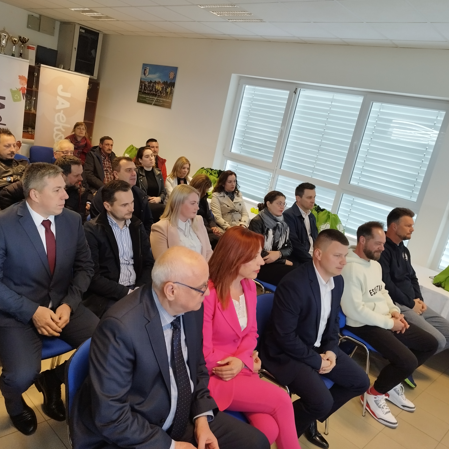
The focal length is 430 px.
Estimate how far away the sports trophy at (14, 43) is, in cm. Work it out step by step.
Edge pixels: (13, 36), (14, 56)
Real size ≈ 36.5 cm
Size in the image = sqrt((14 - 13)^2 + (56 - 36)^2) = 20 px
Distance from the camera = focal length * real size / size in the image = 430 * 36.5 / 20 = 784.8 cm
